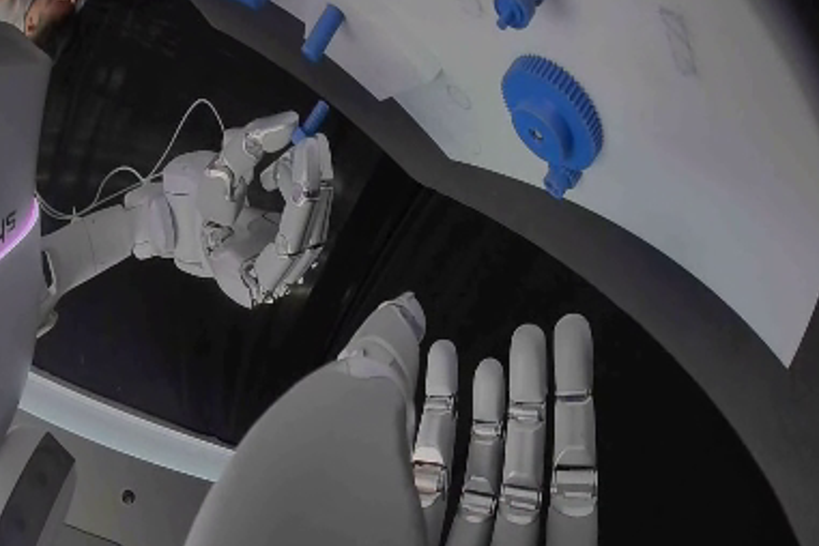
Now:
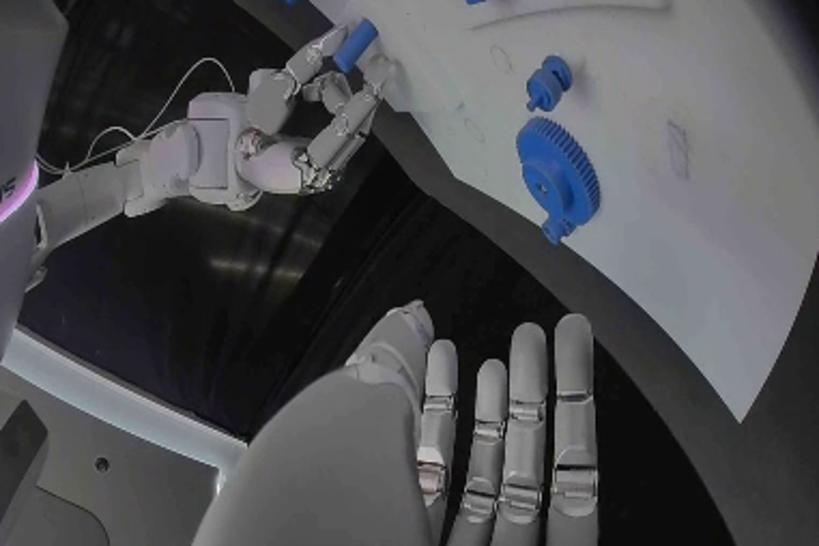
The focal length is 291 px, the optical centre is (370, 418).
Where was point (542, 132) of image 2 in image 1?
[527, 69]
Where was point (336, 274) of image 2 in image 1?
[346, 283]
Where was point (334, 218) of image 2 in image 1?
[338, 226]
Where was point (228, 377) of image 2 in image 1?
[247, 399]
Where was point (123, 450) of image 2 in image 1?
[148, 481]
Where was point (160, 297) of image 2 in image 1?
[173, 328]
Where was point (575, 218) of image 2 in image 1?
[577, 163]
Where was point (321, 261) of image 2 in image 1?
[329, 271]
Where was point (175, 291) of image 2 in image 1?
[187, 320]
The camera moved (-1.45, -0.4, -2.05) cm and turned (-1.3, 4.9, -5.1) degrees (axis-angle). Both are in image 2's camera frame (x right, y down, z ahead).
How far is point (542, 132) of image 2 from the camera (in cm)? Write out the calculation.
Same point in image 1: (527, 69)
Lens distortion: too large to triangulate
Estimated depth ≈ 10.9 cm
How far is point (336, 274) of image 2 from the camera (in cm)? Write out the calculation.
Same point in image 1: (346, 283)
Lens distortion: too large to triangulate
Estimated depth ≈ 114.6 cm
